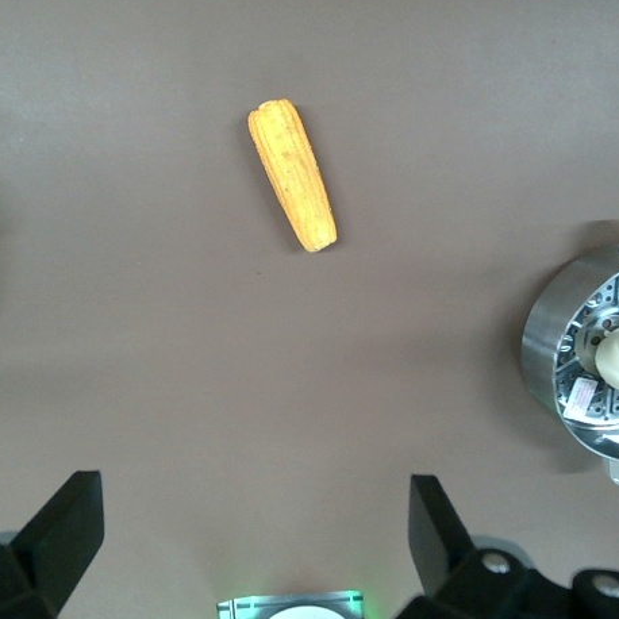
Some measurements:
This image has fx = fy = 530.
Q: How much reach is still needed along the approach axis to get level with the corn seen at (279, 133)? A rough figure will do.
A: 361 millimetres
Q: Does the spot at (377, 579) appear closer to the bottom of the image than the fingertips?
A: yes
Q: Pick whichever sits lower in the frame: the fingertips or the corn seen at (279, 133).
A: the fingertips
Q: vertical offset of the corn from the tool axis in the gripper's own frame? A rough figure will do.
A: up 176 millimetres
